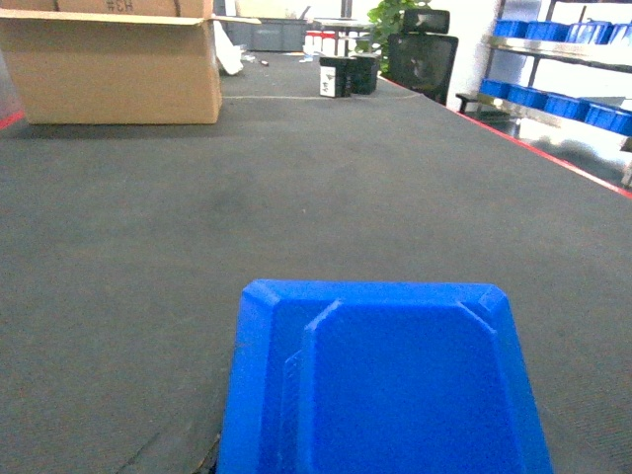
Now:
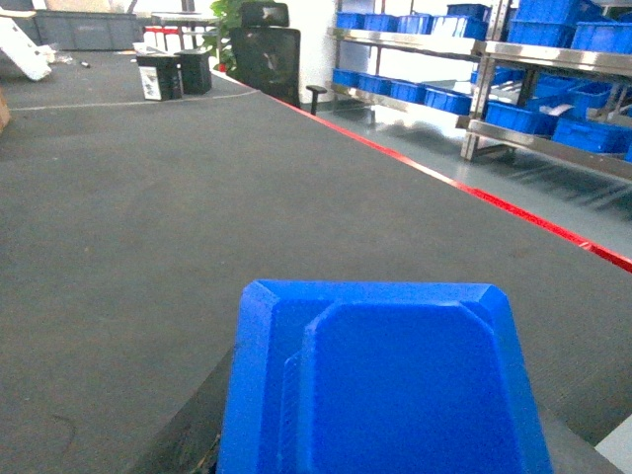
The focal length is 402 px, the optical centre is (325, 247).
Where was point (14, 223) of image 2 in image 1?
[246, 184]
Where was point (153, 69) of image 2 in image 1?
[333, 69]
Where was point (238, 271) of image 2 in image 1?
[433, 246]
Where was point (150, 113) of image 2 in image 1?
[328, 107]
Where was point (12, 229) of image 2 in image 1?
[245, 188]
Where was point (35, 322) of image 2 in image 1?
[280, 256]
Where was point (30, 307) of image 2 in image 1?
[274, 245]
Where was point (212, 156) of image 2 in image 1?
[390, 149]
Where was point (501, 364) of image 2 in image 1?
on the gripper
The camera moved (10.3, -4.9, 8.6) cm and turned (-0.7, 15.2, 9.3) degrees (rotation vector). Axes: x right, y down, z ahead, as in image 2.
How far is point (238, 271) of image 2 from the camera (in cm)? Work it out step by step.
Same point in image 1: (433, 246)
Lens distortion: small
Without the rotation = (433, 246) rotated by (0.7, -15.2, -9.3) degrees = (322, 233)
Shift in x = 322 - 238 = 84 px
Pixels from centre = 322 - 325 = -3 px
Depth = (focal length × move right - pixels from centre × move ahead) / shift = (402 × 10.3 - (-3) × 8.6) / 84 = (4140.6 - (-25.8)) / 84 = 4166.4 / 84 = 49.6 cm
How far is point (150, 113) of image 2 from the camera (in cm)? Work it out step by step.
Same point in image 1: (328, 107)
Lens distortion: small
Without the rotation = (328, 107) rotated by (0.7, -15.2, -9.3) degrees = (195, 106)
Shift in x = 195 - 150 = 45 px
Pixels from centre = 195 - 325 = -130 px
Depth = (focal length × move right - pixels from centre × move ahead) / shift = (402 × 10.3 - (-130) × 8.6) / 45 = (4140.6 - (-1118)) / 45 = 5258.6 / 45 = 116.9 cm
